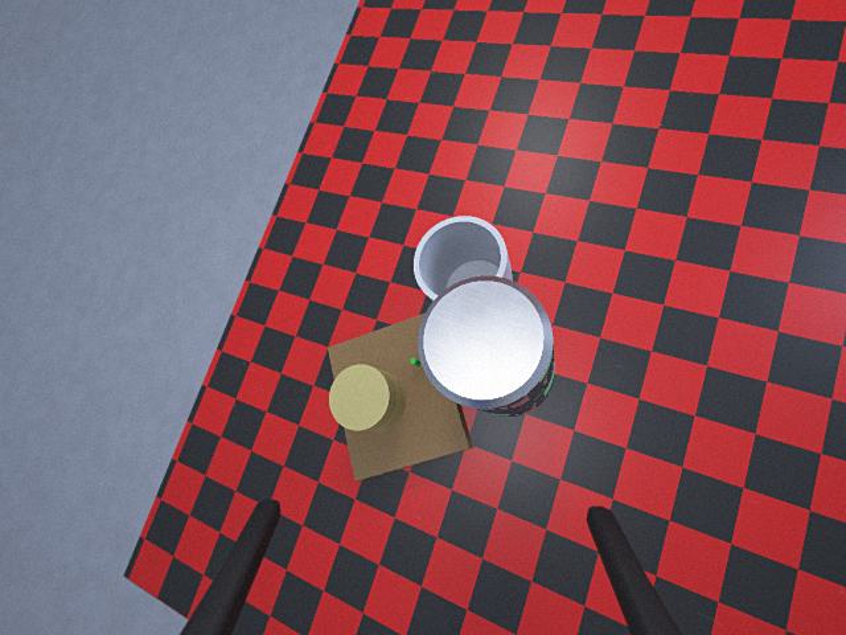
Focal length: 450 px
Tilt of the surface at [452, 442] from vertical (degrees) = 90 deg
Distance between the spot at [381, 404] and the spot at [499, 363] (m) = 0.111m
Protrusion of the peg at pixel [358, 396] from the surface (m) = 0.036m
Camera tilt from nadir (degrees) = 22 deg
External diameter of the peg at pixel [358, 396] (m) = 0.044m
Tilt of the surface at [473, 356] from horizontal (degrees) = 0 deg
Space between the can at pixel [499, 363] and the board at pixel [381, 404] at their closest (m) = 0.007m
